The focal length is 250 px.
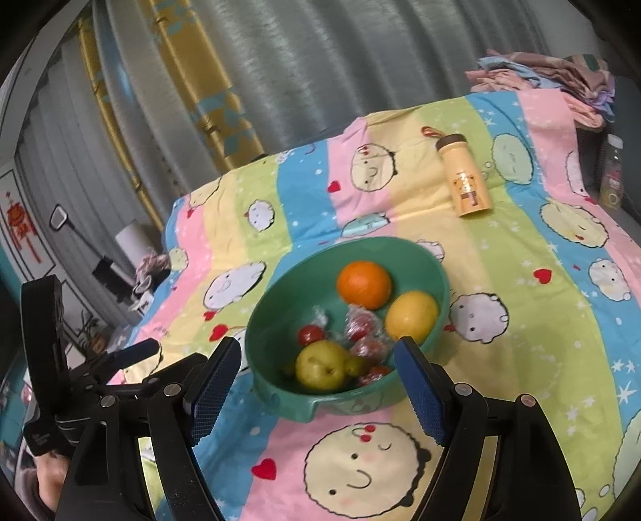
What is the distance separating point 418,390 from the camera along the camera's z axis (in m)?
0.082

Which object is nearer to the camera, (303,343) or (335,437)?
(335,437)

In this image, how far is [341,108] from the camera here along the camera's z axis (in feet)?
2.414

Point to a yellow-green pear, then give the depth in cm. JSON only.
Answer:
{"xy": [323, 365], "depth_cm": 20.6}

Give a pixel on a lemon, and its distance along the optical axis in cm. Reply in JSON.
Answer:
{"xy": [412, 317], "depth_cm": 21.2}

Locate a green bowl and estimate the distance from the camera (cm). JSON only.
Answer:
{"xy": [289, 317], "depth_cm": 30.2}

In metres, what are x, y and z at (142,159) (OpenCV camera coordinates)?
(-0.813, -0.528, 0.839)

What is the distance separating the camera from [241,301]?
1.482 ft

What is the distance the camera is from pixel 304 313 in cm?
31.3

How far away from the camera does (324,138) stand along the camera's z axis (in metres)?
0.505

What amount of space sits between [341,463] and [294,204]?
1.580 feet

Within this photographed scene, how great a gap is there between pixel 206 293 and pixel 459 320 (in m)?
0.518

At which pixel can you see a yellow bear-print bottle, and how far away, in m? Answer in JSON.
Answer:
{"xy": [465, 180], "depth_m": 0.328}

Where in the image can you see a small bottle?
(611, 176)

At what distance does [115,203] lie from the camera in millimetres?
1046

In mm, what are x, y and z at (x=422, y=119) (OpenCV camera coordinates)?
(206, -305, 388)

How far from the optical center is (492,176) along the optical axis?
0.358 m

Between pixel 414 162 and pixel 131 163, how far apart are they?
1250mm

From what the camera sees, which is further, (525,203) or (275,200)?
(275,200)

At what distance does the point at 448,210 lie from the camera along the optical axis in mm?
408

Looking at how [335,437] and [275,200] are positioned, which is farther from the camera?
[275,200]

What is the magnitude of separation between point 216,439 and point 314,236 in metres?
0.436
